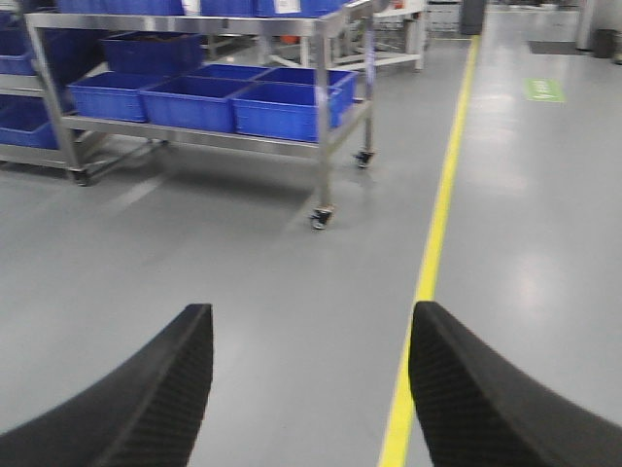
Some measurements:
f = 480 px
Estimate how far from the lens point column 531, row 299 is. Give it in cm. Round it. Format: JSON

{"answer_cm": 174}

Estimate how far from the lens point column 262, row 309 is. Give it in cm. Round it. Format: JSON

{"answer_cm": 172}

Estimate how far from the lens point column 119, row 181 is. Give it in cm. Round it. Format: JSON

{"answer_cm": 271}

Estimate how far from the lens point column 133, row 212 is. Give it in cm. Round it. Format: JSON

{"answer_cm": 239}

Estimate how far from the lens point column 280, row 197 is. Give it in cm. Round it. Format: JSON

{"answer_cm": 250}

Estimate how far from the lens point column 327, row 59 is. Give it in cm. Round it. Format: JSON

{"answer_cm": 185}

